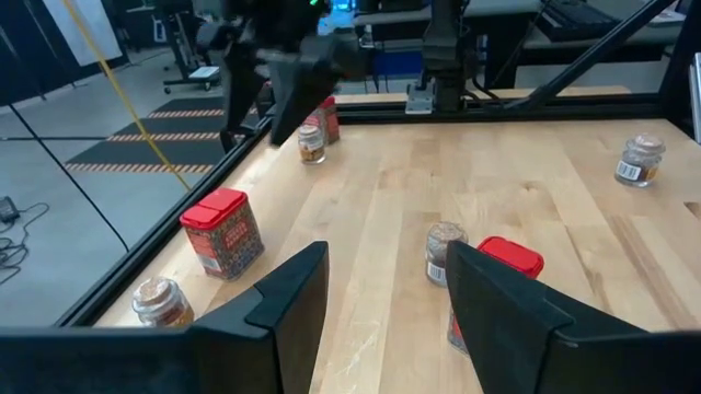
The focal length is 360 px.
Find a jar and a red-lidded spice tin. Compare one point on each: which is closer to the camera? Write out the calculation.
Jar: pixel (636, 170), depth ≈ 44.4 cm
Red-lidded spice tin: pixel (217, 222), depth ≈ 35.9 cm
Compare the depths: 35.9 < 44.4
Closer to the camera: red-lidded spice tin
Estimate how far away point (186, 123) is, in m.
3.287
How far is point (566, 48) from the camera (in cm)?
81.7
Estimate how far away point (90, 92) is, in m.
4.434
